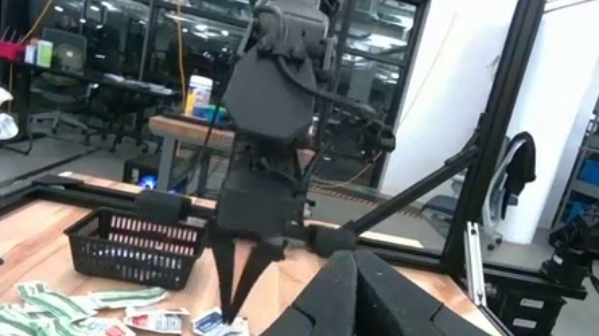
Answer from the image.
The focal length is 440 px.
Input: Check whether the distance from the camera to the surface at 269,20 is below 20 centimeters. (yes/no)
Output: No
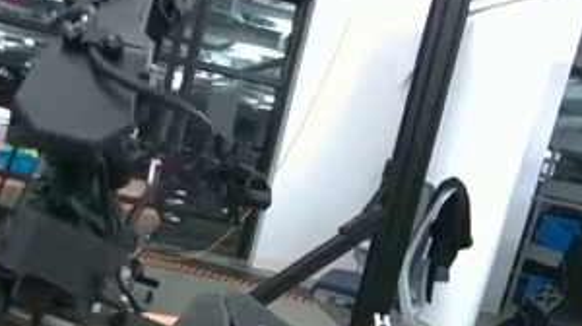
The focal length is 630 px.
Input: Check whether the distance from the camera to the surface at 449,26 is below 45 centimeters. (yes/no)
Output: No
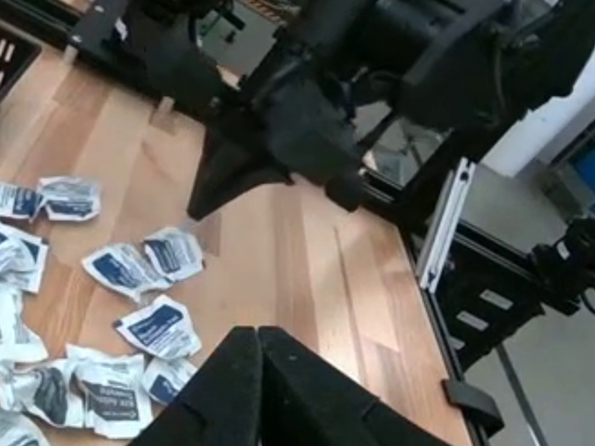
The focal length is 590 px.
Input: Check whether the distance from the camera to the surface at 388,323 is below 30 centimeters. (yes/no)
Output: No
